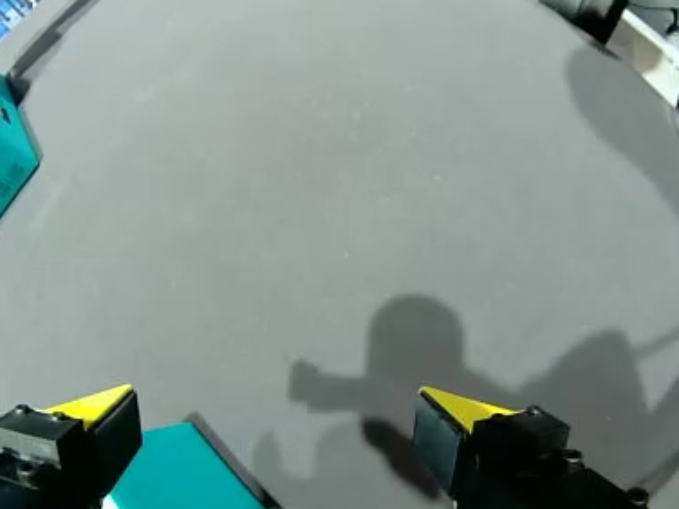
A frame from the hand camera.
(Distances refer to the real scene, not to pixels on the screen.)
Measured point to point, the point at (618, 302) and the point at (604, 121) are 18.9 cm apart.
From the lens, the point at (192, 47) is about 40.5 cm away.
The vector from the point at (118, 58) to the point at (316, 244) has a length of 41.1 cm.
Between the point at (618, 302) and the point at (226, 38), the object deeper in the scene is the point at (226, 38).
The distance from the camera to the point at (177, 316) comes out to 30.9 cm.
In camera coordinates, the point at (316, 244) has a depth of 31.4 cm.
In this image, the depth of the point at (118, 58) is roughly 42.4 cm.
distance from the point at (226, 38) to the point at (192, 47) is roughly 4.7 cm
